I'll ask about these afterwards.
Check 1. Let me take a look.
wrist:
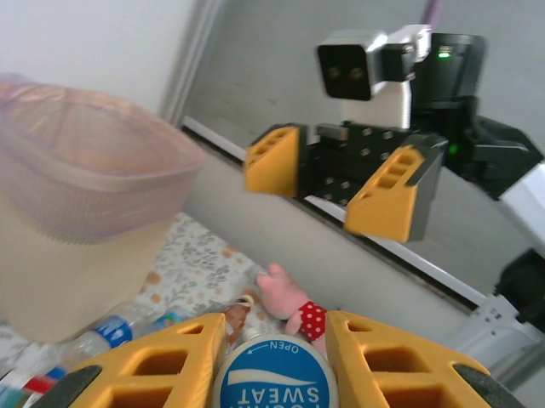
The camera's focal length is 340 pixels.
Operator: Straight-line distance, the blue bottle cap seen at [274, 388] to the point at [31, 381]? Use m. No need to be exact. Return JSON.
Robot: {"estimate_m": 0.43}
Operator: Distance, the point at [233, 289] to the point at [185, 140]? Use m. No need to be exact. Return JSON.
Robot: {"estimate_m": 0.36}
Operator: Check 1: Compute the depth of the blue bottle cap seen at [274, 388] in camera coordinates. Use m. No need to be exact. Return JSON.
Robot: {"estimate_m": 0.07}
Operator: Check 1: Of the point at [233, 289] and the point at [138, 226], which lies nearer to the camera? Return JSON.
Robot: {"estimate": "point at [138, 226]"}
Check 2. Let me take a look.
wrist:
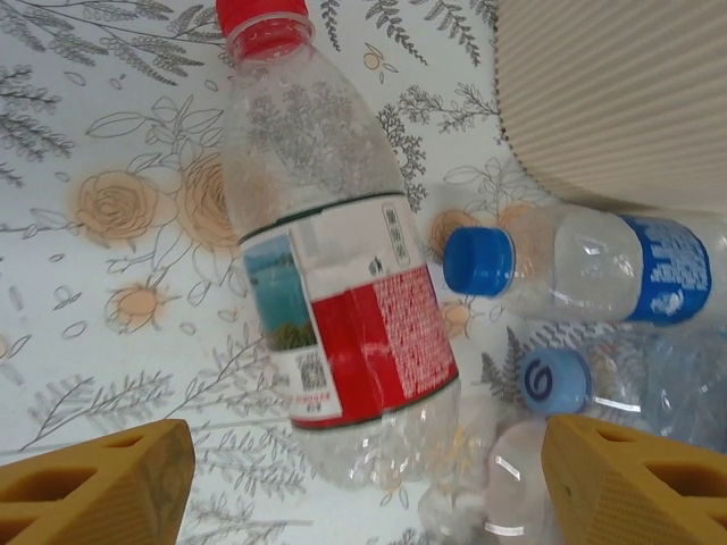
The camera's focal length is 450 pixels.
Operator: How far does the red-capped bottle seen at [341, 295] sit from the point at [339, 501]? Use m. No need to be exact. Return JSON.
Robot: {"estimate_m": 0.12}
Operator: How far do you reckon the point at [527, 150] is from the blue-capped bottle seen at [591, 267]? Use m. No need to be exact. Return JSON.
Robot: {"estimate_m": 0.07}
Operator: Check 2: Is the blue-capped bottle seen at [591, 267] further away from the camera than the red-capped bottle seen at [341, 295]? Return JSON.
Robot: {"estimate": true}
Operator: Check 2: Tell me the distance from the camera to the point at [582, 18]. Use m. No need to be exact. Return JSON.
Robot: {"estimate_m": 0.17}
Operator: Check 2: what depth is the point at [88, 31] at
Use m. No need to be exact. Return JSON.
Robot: {"estimate_m": 0.17}
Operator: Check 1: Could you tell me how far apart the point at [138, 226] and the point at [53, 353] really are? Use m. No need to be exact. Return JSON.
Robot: {"estimate_m": 0.23}
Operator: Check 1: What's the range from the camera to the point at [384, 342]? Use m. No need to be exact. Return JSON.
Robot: {"estimate_m": 0.07}
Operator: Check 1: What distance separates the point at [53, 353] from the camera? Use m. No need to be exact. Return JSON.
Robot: {"estimate_m": 0.47}
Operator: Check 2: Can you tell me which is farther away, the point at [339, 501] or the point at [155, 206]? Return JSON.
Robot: {"estimate": "point at [339, 501]"}
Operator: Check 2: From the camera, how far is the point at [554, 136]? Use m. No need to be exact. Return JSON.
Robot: {"estimate_m": 0.20}
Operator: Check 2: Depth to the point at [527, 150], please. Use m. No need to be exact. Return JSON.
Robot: {"estimate_m": 0.22}
